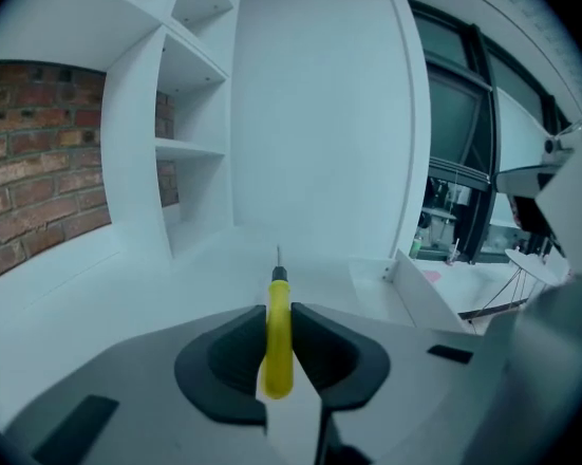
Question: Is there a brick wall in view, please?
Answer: Yes, there is a brick wall on the left.

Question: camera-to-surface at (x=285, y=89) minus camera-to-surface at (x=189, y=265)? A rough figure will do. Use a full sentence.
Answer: Behind the surface at (x=189, y=265), at a greater camera distance, sits the surface at (x=285, y=89), by 29 cm.

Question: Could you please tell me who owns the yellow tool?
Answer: Sorry, the photo can't show that.

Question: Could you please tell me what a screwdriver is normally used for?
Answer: Turning screws.

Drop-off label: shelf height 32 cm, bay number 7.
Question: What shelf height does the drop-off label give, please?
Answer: 32 cm.

